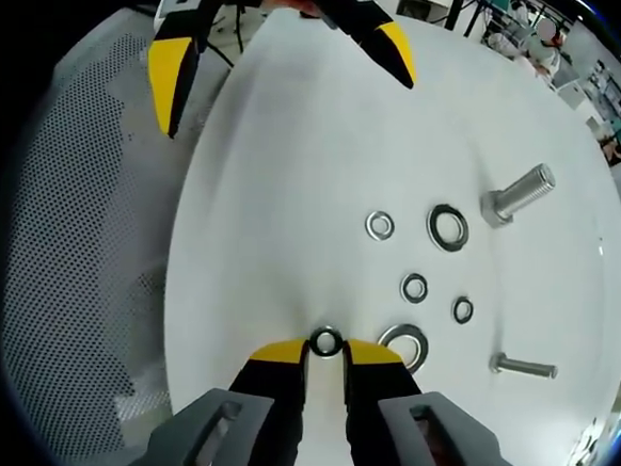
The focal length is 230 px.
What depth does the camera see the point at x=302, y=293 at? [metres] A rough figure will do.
0.13 metres

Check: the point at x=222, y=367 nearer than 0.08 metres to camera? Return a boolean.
False

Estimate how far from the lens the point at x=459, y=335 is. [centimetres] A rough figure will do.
11 centimetres

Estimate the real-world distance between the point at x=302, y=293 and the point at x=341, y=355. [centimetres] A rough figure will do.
4 centimetres

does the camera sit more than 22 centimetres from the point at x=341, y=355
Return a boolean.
False

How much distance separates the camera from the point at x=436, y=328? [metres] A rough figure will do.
0.12 metres

